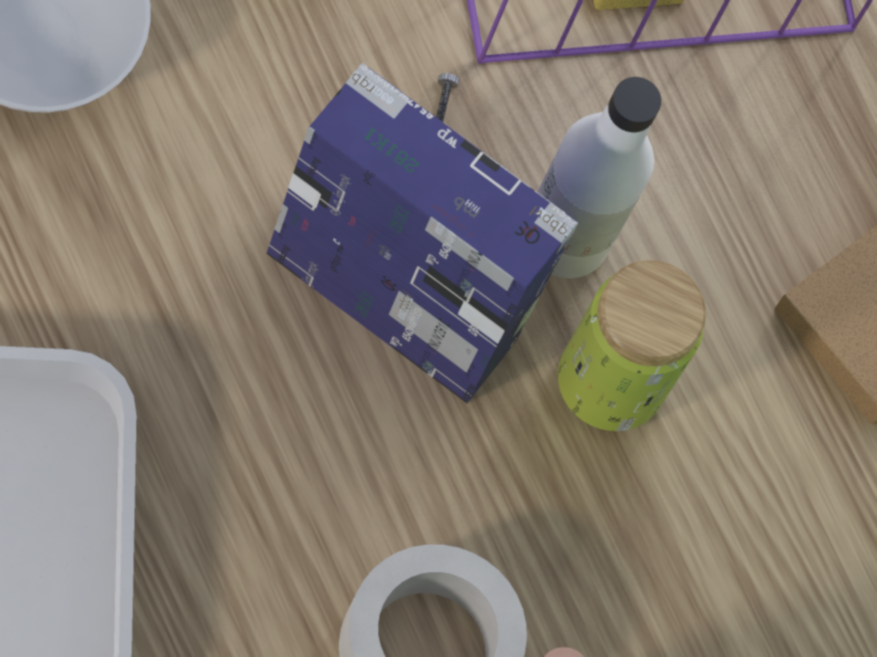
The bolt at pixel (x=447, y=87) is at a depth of 270 cm.
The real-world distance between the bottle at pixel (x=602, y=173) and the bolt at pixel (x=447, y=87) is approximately 20 cm.
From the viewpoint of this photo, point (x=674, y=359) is 253 cm away.
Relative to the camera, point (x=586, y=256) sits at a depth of 264 cm.
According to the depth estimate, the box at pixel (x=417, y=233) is 247 cm from the camera.
